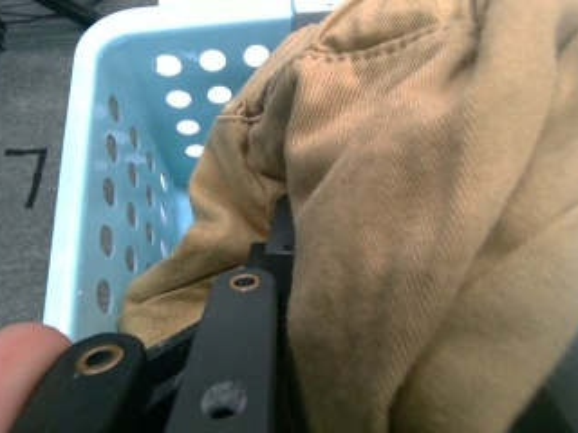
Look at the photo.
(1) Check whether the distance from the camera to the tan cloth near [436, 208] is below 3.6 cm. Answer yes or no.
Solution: no
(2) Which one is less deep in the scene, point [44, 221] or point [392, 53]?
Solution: In this photo, of point [44, 221] and point [392, 53], the one closer to the camera is point [392, 53].
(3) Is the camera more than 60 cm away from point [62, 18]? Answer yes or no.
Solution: yes
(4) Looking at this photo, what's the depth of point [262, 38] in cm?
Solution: In camera coordinates, point [262, 38] has a depth of 13.1 cm.
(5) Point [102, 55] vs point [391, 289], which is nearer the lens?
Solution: Of the two, point [102, 55] and point [391, 289], the one nearest the camera is point [391, 289].
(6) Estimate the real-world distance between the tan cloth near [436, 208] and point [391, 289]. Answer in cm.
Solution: The Euclidean distance from the tan cloth near [436, 208] to point [391, 289] measures 1.4 cm.
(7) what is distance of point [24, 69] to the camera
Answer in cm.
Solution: The depth of point [24, 69] is 110.4 cm.
